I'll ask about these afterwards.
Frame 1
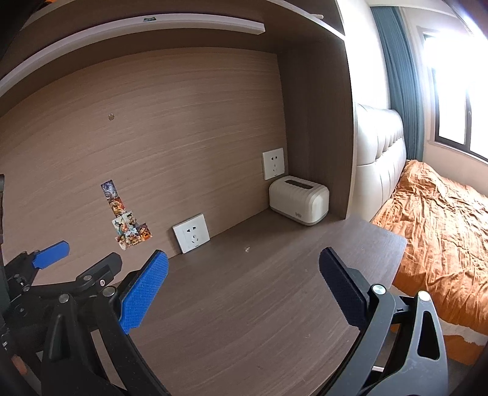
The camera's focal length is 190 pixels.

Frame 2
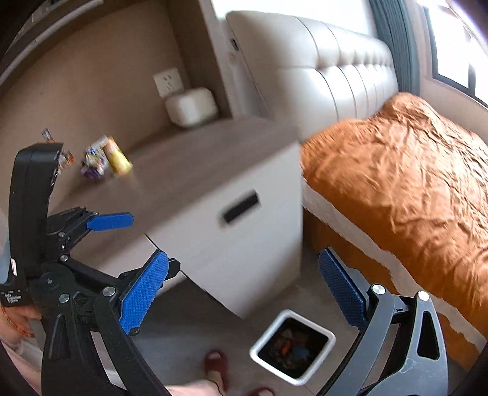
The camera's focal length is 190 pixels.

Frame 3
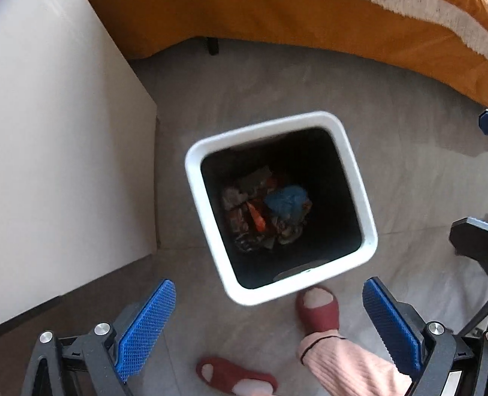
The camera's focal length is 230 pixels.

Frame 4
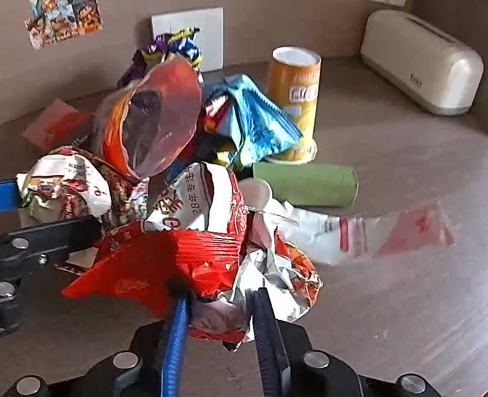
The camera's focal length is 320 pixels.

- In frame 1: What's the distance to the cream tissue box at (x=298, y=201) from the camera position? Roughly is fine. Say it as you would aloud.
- Nineteen inches
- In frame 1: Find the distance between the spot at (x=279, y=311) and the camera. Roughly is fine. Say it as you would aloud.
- Eleven inches
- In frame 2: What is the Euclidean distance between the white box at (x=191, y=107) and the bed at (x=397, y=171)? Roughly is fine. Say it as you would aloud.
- Twenty-nine inches
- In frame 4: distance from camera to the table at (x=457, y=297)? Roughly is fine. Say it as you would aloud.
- Eight inches
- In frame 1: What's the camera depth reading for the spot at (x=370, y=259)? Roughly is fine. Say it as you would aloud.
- Fourteen inches
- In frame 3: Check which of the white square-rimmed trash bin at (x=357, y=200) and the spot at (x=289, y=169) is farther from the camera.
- The spot at (x=289, y=169)
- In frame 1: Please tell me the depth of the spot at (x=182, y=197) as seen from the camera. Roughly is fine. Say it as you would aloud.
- Seventeen inches
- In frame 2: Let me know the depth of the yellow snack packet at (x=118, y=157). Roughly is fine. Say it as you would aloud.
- Fourteen inches
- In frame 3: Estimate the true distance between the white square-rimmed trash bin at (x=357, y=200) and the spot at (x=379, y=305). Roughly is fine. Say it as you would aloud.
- Nine inches
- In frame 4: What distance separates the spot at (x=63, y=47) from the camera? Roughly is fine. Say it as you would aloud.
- Twelve inches
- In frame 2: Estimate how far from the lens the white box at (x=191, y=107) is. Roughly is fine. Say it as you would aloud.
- Seventeen inches
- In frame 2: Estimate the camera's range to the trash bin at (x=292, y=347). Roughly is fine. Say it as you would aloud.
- Twenty-three inches
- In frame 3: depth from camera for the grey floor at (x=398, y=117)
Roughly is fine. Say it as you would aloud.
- Twenty-four inches
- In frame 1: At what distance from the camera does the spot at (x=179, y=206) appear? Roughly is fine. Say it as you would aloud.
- Seventeen inches
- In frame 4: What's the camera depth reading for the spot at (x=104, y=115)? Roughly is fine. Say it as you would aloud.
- Seven inches
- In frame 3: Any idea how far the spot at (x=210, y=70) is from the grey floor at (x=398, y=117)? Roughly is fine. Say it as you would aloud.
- Twenty-four inches
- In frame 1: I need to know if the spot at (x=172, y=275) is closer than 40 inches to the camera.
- Yes
